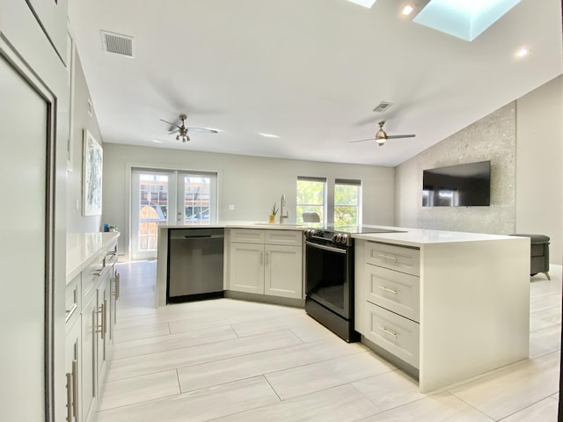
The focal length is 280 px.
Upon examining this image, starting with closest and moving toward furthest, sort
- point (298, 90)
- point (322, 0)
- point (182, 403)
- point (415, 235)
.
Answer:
point (182, 403), point (415, 235), point (322, 0), point (298, 90)

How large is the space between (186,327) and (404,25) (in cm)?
362

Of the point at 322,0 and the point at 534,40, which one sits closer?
the point at 322,0

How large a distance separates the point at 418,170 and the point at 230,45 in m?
5.76

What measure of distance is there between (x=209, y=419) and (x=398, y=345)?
1194 mm

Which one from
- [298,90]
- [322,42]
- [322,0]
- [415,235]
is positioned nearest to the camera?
[415,235]

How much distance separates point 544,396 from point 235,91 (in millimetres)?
4129

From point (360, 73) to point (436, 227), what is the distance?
461 cm

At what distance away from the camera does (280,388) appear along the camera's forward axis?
5.32ft

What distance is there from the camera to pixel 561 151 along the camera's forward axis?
4.59m

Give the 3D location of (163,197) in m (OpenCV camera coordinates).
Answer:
(-2.52, -0.29, 5.91)

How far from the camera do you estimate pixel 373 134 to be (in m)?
5.50

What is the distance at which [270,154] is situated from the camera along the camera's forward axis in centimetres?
643

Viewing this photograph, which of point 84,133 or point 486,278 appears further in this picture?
point 84,133

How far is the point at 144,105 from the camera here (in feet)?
13.4

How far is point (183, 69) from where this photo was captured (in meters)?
3.30

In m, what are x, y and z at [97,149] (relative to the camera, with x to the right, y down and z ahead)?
(-2.85, -0.96, 4.28)

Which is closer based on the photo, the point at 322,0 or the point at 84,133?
the point at 322,0

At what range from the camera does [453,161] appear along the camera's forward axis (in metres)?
6.18

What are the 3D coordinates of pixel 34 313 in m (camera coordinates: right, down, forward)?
(-0.44, 0.18, 0.50)

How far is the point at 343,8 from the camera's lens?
102 inches

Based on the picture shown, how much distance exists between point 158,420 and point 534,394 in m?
2.05

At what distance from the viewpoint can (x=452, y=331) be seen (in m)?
1.67
